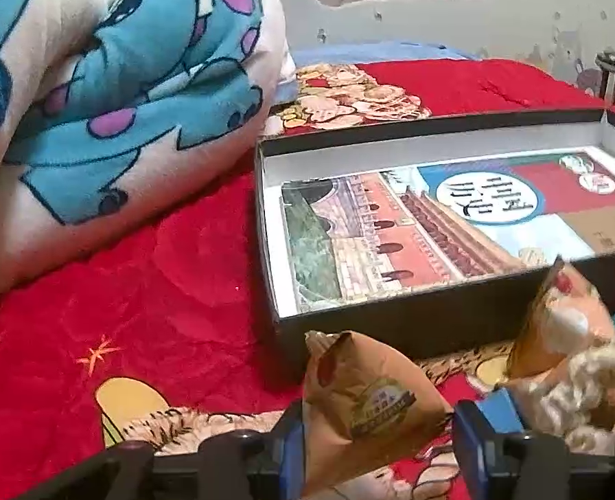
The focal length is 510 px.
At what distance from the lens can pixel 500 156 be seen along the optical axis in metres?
0.405

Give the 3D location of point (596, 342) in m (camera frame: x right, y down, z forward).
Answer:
(0.110, 0.035, 0.172)

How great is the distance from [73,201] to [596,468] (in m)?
0.345

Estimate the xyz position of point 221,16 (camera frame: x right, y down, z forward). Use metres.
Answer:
(-0.075, -0.189, 0.382)

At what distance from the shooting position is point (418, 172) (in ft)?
1.285

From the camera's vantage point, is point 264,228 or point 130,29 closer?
point 264,228

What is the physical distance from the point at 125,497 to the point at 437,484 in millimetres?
141

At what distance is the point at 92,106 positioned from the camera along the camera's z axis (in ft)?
1.156

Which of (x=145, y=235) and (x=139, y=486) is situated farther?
(x=145, y=235)

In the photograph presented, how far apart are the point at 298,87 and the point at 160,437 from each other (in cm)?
56.1

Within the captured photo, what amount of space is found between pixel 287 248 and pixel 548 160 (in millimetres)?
237

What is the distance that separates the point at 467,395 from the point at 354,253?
124 millimetres

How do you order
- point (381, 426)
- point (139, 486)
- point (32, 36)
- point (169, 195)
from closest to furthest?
point (139, 486), point (381, 426), point (32, 36), point (169, 195)

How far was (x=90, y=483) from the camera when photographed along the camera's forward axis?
82 millimetres

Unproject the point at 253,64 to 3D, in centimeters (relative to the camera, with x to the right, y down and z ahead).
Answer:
(-4.8, -15.4, 40.7)

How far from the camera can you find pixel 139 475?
83 millimetres

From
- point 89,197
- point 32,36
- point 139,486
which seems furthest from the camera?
point 89,197

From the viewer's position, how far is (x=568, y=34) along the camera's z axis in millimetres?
1365

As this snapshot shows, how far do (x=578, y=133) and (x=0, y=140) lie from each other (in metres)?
0.463

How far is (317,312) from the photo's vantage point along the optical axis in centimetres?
21.4

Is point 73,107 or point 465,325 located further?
point 73,107

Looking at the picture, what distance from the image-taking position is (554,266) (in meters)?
0.208

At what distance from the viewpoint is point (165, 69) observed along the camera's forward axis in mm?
369
